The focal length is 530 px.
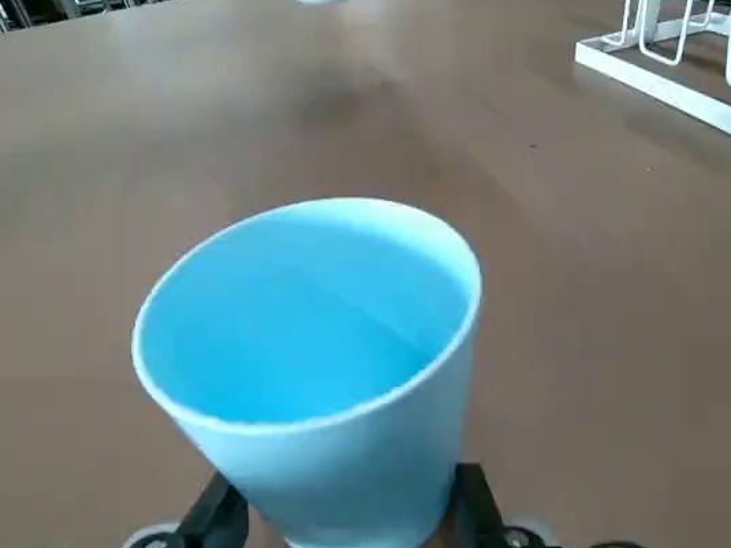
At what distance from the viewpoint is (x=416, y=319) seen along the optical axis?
146mm

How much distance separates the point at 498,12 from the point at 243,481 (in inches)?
25.29

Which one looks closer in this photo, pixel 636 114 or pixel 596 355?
pixel 596 355

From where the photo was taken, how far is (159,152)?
42.8 centimetres

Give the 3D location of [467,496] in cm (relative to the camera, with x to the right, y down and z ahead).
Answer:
(2.5, 5.3, 12.3)

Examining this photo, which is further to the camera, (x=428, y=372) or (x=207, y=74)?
(x=207, y=74)

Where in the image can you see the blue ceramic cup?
(301, 417)

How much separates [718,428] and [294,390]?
0.137 meters

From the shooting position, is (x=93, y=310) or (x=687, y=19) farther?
(x=687, y=19)

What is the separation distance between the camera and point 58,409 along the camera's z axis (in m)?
0.218

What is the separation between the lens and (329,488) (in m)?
0.102

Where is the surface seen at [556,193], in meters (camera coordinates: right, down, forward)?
(0.106, -0.045, 0.292)

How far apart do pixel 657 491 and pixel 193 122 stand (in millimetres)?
444

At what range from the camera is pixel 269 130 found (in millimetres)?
430

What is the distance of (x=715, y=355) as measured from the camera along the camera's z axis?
0.614ft

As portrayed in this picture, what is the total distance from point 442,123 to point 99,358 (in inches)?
10.82

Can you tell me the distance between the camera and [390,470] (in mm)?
103

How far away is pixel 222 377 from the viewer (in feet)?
0.443
